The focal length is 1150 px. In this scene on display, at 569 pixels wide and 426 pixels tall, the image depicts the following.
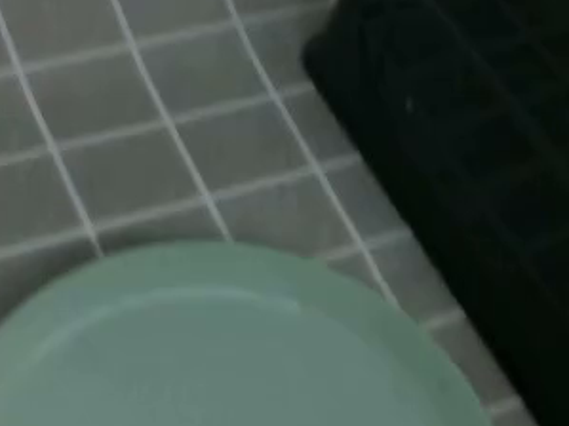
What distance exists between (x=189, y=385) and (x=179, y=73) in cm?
14.2

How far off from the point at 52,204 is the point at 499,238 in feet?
0.55

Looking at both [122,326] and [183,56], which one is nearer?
[122,326]

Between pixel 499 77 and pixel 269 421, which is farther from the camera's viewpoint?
pixel 499 77

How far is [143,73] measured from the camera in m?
0.47

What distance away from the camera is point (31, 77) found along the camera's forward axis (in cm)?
45.5

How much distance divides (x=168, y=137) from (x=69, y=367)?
4.33 inches

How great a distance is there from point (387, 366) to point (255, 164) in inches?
3.84

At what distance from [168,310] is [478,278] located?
11.7 cm

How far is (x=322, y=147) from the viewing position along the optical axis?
46.8cm

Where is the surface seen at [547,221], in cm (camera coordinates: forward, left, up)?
(45.8, -10.2, -0.4)

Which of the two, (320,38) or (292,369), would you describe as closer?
(292,369)

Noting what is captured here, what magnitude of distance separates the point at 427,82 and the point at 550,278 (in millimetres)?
93

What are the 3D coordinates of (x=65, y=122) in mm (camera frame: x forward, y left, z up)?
(446, 85, 35)

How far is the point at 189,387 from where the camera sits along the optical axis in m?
0.39

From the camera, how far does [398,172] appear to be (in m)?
0.46

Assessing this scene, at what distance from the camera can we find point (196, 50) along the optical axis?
1.581 feet

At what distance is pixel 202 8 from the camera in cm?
49.6

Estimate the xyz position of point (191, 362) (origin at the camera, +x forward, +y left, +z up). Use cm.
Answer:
(39.9, 3.2, -5.2)

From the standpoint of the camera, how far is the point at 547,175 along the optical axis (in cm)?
47.1

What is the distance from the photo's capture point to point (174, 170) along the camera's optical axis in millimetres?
445
